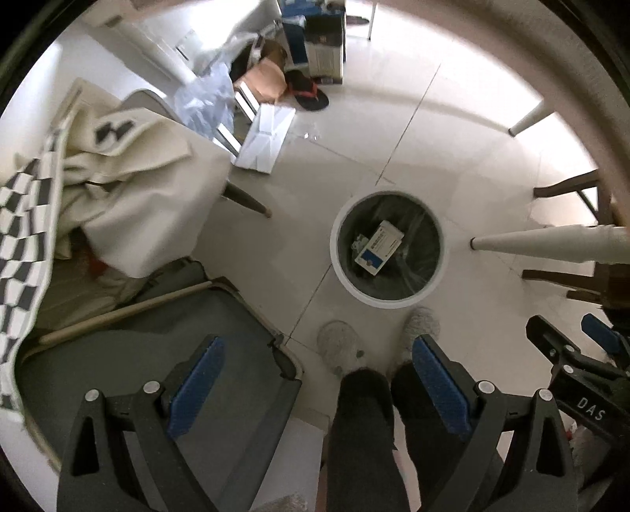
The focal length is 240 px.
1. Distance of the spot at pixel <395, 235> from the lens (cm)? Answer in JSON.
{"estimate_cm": 60.1}
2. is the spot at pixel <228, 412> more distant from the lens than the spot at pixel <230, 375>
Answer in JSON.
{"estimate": false}
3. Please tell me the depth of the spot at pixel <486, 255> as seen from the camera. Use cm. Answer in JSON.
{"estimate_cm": 68.1}
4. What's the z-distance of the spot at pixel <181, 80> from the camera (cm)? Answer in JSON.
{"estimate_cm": 46.6}
